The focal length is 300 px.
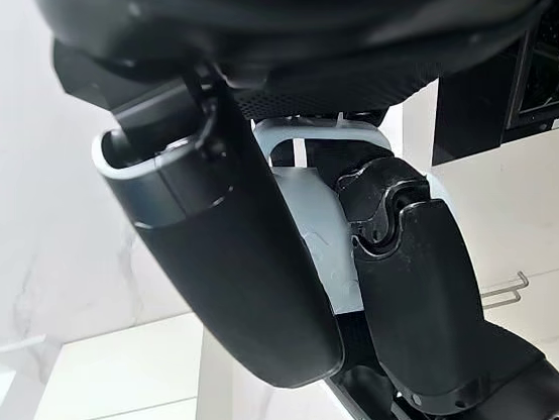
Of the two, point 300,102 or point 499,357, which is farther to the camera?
point 499,357

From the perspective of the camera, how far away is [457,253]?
87 mm

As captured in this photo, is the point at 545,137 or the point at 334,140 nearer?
the point at 334,140

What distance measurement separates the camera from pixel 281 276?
0.224 ft

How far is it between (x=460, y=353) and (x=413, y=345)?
0.044ft

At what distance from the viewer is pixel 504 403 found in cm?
9.2

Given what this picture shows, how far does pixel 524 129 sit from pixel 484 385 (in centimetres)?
41.5

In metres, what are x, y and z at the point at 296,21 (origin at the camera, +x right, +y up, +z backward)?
(0.002, 0.028, -0.046)

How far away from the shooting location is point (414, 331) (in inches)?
3.66

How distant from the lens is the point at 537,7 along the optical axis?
50 mm

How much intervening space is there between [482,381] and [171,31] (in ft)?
0.403

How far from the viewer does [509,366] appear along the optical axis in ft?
0.318

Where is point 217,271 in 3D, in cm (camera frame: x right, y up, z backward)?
(-1.3, -1.3, -6.4)

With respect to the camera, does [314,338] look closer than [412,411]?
Yes

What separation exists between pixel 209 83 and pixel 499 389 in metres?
0.122

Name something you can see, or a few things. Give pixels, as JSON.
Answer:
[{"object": "mug", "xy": [313, 230]}]

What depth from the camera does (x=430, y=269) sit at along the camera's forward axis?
0.086m

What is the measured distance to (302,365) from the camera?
0.269ft
